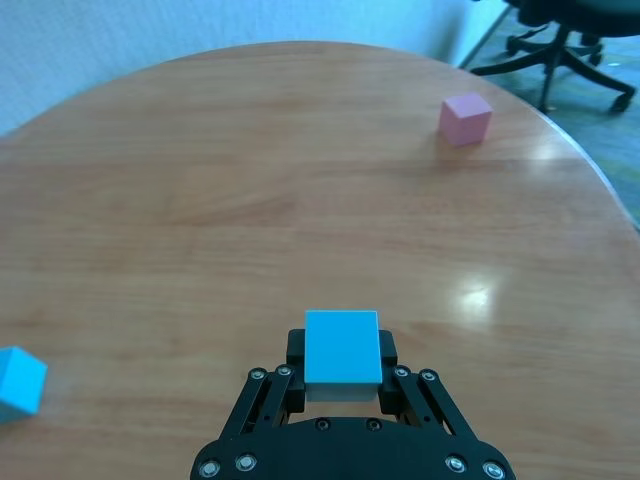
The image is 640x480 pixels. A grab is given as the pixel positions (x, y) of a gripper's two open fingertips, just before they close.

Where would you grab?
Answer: [[424, 137], [503, 122]]

